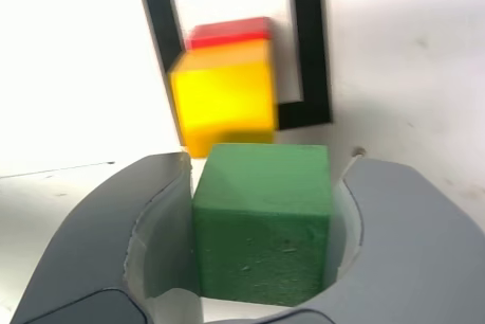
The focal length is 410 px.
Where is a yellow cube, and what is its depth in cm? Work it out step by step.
Position in the image: (223, 105)
Edges: (175, 106), (272, 90)
Apparent size = √((272 - 175)² + (106 - 90)²) = 98 px
True size ≈ 4.0 cm
Depth = focal length × true size / apparent size = 410 × 4.0 / 98 = 16.7 cm
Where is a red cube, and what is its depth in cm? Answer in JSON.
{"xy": [229, 33], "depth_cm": 20.0}
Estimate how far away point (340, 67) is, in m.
0.234
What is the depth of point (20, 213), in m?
0.328
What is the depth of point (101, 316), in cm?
7.1
